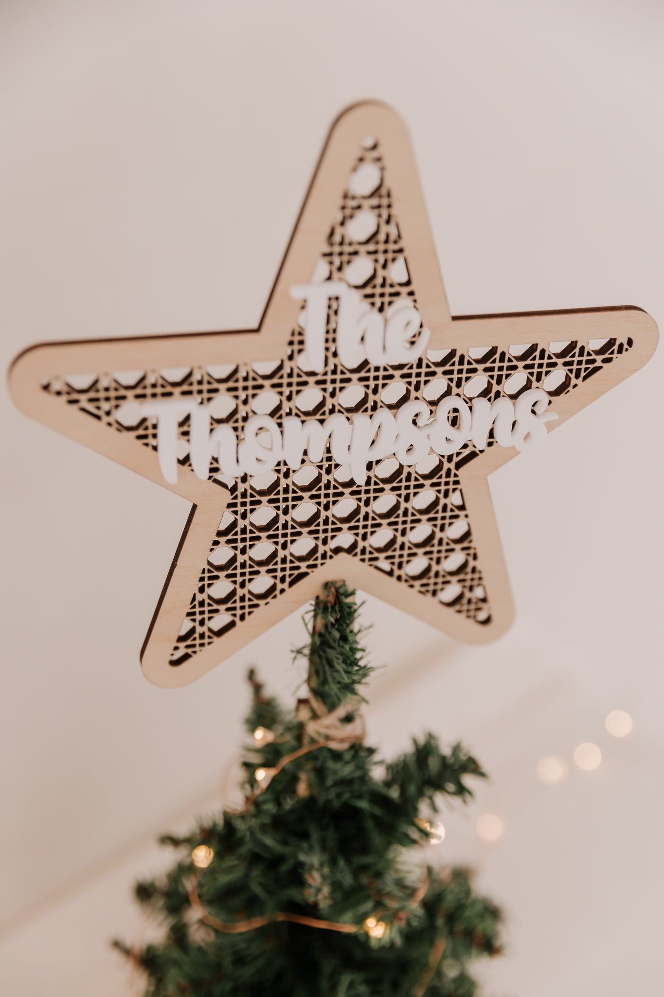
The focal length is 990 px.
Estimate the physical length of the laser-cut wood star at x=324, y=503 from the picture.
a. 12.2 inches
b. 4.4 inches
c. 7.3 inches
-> c
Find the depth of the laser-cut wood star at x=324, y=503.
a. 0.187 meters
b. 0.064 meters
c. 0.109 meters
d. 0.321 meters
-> d
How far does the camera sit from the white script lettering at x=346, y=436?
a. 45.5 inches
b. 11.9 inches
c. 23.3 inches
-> b
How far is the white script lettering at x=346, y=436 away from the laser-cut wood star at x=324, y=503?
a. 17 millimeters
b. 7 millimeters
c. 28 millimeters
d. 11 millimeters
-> c
